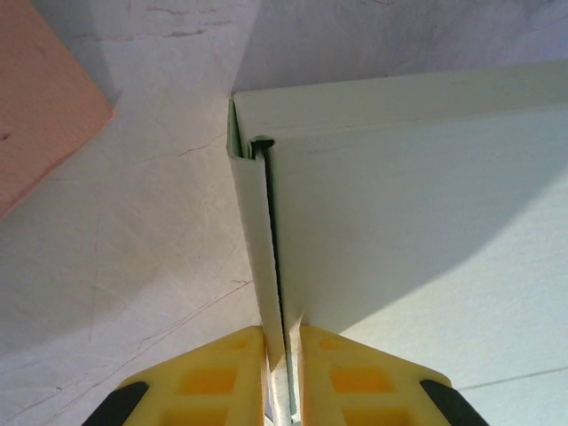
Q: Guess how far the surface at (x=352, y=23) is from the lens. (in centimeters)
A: 11 centimeters.
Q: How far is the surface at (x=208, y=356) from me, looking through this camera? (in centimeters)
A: 7 centimeters.
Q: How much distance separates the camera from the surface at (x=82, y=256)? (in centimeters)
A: 8 centimeters.
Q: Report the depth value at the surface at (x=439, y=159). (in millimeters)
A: 70 millimeters.
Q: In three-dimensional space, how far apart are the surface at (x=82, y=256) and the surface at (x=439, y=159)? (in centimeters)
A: 8 centimeters.
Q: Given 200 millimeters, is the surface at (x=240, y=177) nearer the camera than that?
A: Yes.
